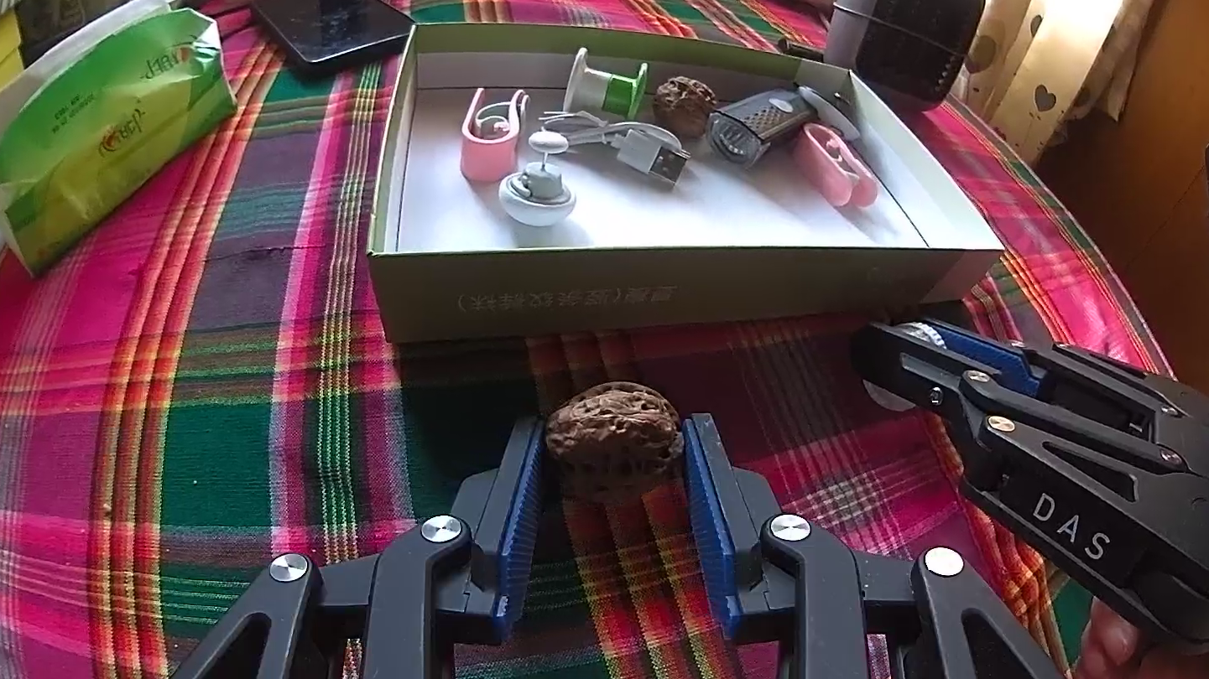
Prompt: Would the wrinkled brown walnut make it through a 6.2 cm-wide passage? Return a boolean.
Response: true

